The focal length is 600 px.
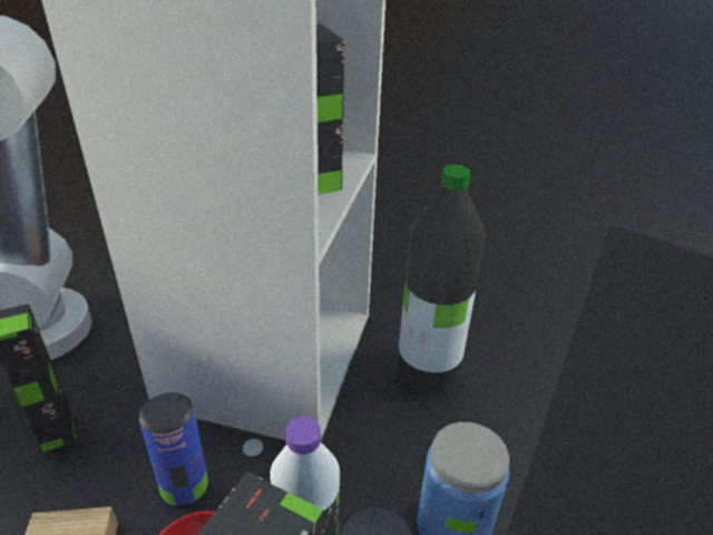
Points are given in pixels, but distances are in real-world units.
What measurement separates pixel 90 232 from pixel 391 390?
2.129 feet

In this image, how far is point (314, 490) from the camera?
1.704ft

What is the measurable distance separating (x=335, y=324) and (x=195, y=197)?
0.391 meters

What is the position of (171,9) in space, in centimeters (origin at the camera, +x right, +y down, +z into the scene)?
(-14.2, -19.7, 45.5)

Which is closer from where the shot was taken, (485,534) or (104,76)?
(104,76)

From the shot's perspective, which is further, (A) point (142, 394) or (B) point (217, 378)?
(A) point (142, 394)

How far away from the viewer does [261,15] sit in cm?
43.9

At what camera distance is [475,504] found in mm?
555

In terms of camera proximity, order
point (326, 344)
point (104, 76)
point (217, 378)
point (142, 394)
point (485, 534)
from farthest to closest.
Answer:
point (326, 344)
point (142, 394)
point (217, 378)
point (485, 534)
point (104, 76)

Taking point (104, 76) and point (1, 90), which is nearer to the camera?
point (104, 76)

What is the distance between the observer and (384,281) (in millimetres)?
1000

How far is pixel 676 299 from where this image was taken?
304mm

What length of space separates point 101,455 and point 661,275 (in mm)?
654

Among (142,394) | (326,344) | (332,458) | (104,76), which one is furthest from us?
(326,344)

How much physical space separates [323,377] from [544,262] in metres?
0.478

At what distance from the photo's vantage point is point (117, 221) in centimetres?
59.7

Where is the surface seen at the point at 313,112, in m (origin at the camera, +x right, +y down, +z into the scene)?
(-0.034, -0.124, 0.475)

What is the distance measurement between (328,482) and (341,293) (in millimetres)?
405

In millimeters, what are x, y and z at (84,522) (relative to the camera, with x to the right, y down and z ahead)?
(-280, 261, 611)

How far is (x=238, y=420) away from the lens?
740 mm

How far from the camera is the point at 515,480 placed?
70.1 cm

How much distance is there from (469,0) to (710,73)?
3.636 ft

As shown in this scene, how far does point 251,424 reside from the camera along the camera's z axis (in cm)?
73.7
